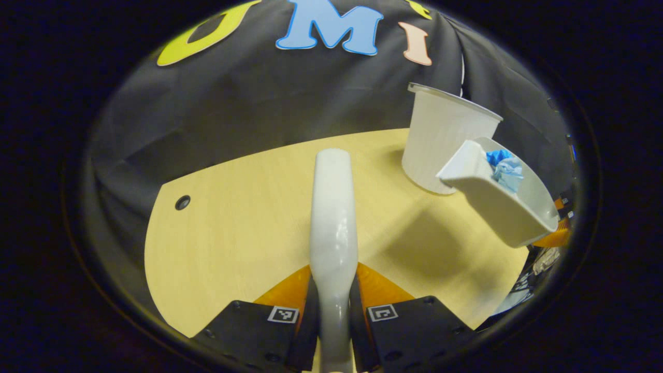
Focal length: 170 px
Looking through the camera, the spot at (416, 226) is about 271 millimetres away.
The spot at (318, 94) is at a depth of 404 millimetres.
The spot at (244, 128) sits 386 millimetres from the camera.
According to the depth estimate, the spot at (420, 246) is 237 millimetres from the camera.
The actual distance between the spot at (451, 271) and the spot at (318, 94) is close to 567 millimetres.
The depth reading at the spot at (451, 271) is 192 millimetres.
